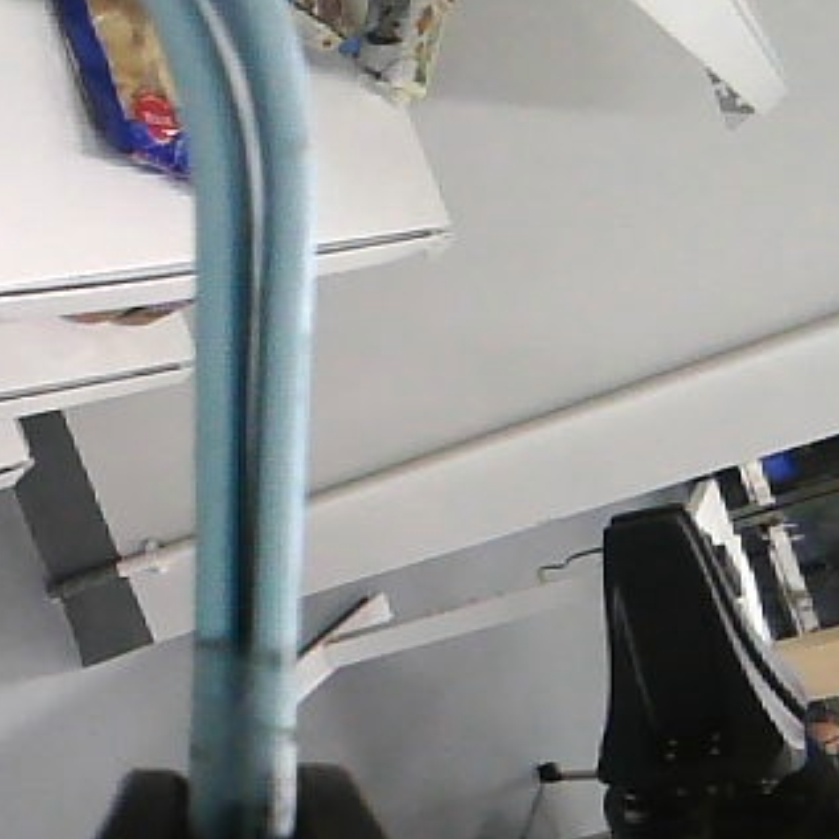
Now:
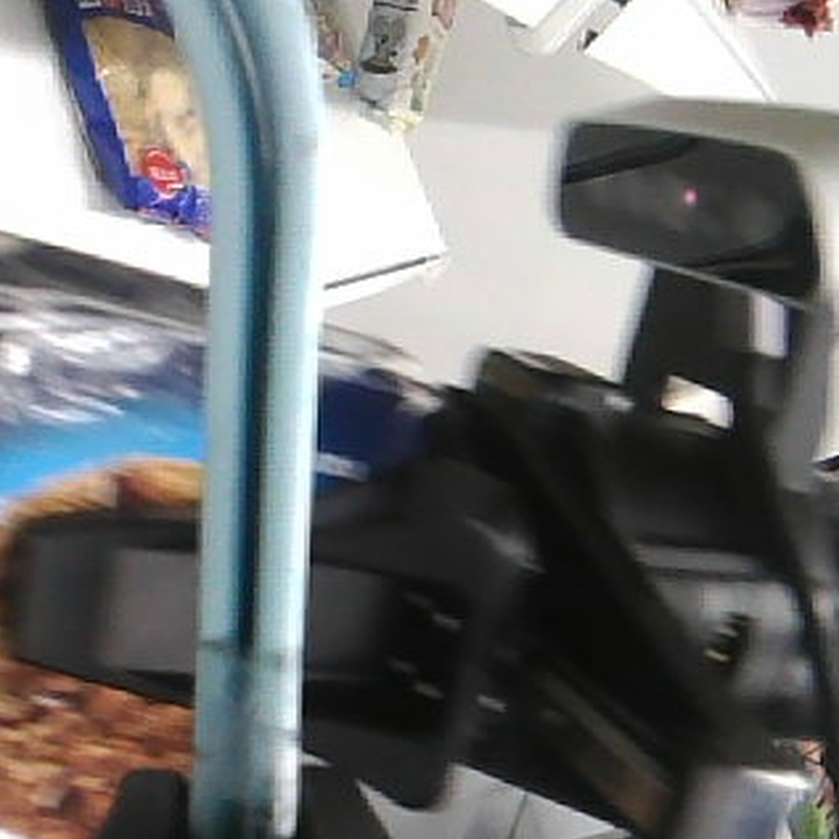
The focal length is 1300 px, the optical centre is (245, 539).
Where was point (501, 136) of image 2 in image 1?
[505, 113]
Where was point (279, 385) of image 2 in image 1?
moved
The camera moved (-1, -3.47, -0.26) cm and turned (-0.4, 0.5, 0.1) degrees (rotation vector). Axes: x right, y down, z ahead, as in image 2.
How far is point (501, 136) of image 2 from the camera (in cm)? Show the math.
Match in image 1: (505, 113)
Lens distortion: small
Without the rotation = (505, 113) rotated by (0.4, -0.5, -0.1) degrees = (493, 103)
Parallax in y = 103 - 136 = -33 px
Pixels from centre = 103 - 539 = -436 px
Depth = (focal length · move down - pixels from centre · move ahead) / parallax = (1300 · (-3.47) - (-436) · (-0.26)) / (-33) = (-4511 - 113.36) / (-33) = -4624.36 / (-33) = 140.1 cm
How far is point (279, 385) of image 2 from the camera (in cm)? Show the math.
Match in image 1: it moved, so can't triangulate
Estimated depth ≈ 11.6 cm
